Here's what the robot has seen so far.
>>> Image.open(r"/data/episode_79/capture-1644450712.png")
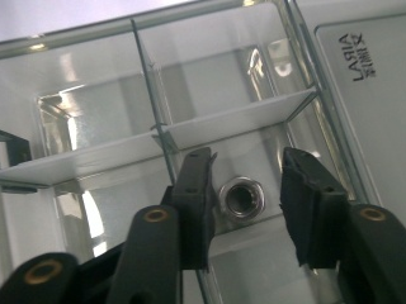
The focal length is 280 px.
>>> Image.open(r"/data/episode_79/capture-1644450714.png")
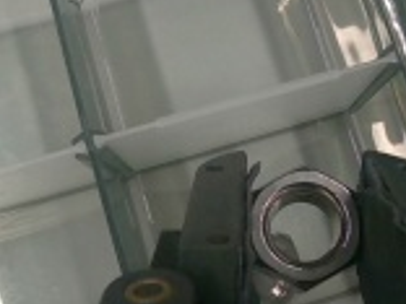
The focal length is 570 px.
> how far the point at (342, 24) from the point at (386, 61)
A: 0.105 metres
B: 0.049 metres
B
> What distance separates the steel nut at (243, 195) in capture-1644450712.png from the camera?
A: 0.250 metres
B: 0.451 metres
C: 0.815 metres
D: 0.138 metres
D
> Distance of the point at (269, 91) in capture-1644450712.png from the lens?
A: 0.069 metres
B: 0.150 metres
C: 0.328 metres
B
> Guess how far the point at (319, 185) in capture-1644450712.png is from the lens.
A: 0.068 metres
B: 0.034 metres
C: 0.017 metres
A
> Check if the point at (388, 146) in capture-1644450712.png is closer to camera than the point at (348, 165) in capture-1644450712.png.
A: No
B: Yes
A
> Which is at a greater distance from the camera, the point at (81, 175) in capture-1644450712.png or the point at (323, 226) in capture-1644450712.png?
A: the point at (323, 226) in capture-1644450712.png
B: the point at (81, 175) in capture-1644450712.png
B
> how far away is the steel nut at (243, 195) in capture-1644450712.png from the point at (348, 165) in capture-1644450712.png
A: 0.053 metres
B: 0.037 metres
A
